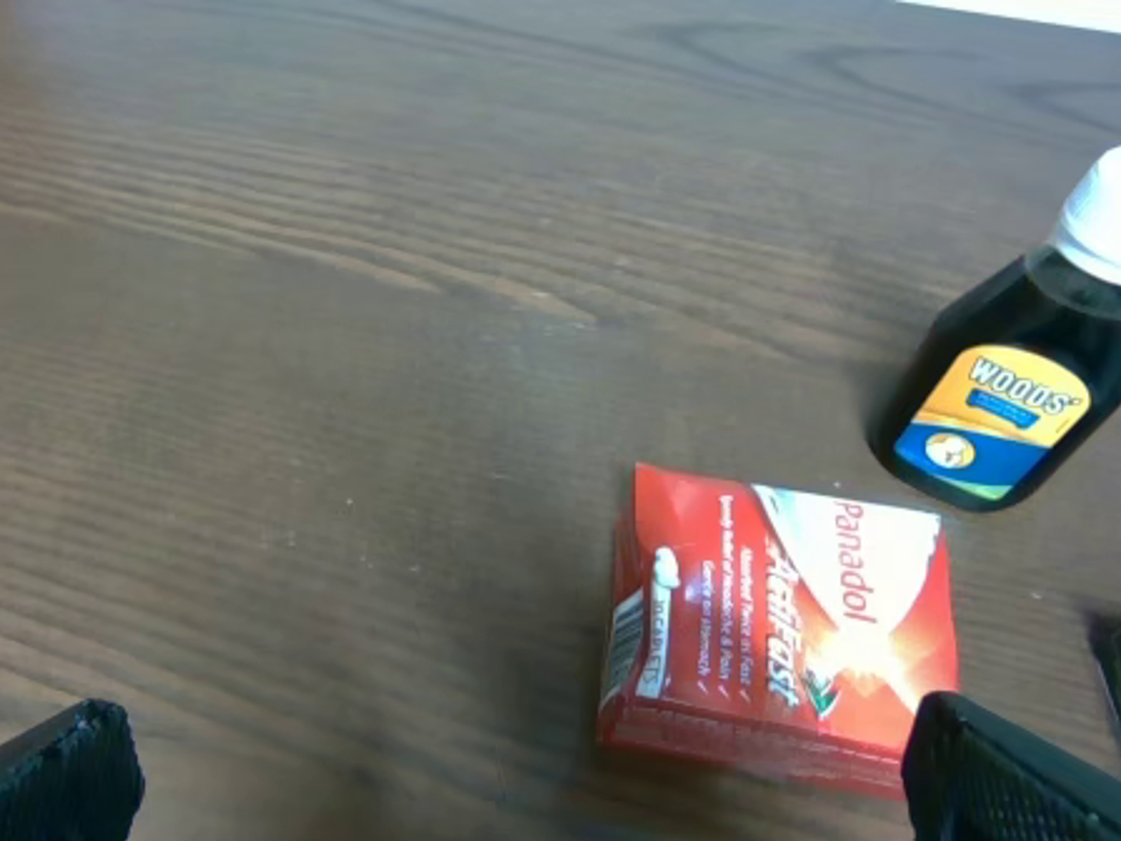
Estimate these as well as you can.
Would lifting the red box at x=781, y=642 straight up in the picture leave it on the left side of the image?
a. yes
b. no
-> b
Which direction, right or left, would you tug the red box at x=781, y=642 to get it farther from the middle of the image?
a. left
b. right
-> b
